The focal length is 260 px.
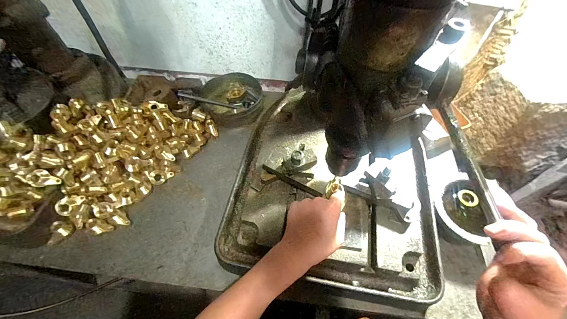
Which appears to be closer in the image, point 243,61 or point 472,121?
point 472,121

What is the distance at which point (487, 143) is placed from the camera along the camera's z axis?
0.843 metres

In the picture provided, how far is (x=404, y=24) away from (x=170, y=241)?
497 mm

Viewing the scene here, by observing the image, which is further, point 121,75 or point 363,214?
point 121,75

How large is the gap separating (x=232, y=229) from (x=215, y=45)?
1.053 m

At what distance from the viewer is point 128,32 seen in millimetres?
1258

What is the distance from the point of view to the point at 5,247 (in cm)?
49.1

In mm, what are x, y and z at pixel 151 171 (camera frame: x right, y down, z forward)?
(-287, 26, 559)

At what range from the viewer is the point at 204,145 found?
2.012ft

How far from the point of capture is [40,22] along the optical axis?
550mm

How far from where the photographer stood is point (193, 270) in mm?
457

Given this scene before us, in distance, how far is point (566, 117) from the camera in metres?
0.716

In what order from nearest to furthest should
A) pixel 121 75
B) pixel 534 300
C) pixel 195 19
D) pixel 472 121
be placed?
pixel 534 300
pixel 121 75
pixel 472 121
pixel 195 19

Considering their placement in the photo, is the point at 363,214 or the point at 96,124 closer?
the point at 363,214

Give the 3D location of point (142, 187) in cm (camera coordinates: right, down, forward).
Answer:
(-29.1, 5.7, 53.3)

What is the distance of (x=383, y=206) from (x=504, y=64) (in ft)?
3.284

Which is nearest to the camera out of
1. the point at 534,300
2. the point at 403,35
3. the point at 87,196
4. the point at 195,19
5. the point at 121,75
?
the point at 403,35

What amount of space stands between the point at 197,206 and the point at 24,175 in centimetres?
29.7

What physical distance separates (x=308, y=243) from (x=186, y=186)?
334 mm

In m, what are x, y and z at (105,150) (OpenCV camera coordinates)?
(-0.351, -0.018, 0.507)

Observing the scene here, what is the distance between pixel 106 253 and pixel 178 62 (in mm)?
1135

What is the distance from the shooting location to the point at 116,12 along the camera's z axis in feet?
3.868

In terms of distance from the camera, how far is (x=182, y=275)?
45.6 centimetres
